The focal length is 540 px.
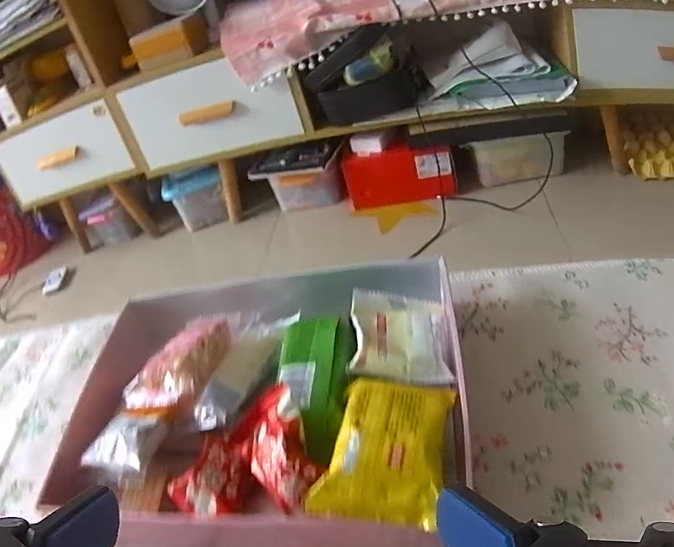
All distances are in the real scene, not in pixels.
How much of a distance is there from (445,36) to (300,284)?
82.5 centimetres

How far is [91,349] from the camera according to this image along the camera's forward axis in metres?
0.45

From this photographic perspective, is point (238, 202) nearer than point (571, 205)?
No

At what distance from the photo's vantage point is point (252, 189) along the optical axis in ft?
4.13

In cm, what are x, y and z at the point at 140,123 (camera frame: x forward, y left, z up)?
(107.2, 40.1, 32.6)

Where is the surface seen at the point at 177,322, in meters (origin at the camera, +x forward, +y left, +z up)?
(0.418, 0.125, -0.038)

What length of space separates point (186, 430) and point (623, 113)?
118.4 cm

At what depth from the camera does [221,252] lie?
117.2 centimetres

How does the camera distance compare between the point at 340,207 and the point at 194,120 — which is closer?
the point at 194,120

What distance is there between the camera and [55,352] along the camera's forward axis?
1.510 ft

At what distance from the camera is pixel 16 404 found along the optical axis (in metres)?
0.42

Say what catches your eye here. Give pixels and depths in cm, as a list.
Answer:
- long cabinet (205, 119): 104.8 cm
- yellow bag (388, 448): 24.3 cm
- green packet (315, 375): 30.7 cm
- pink box (249, 532): 24.6 cm
- floral cloth (643, 404): 29.2 cm
- white packet (399, 335): 32.5 cm

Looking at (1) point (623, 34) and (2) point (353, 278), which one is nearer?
(2) point (353, 278)

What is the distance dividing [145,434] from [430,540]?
171 mm

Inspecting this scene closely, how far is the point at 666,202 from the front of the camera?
0.96m

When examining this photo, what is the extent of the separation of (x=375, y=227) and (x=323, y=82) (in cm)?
30.6

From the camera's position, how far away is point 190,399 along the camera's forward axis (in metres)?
0.31

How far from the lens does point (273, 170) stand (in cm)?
112.5
